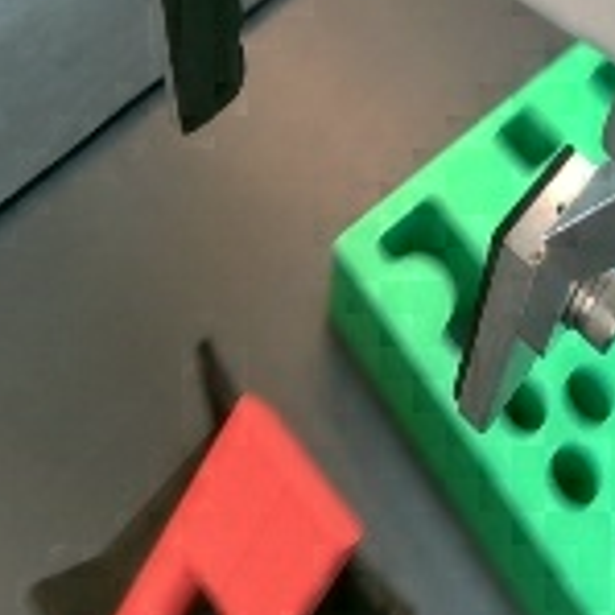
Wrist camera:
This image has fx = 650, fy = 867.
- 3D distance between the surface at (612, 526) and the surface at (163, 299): 24.3 centimetres.
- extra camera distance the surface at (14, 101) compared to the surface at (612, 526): 10.7 centimetres.
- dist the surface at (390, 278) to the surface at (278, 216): 9.7 centimetres.
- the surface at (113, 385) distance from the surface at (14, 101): 14.4 centimetres.
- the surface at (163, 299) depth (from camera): 36.4 centimetres.
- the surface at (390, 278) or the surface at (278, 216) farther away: The surface at (278, 216).
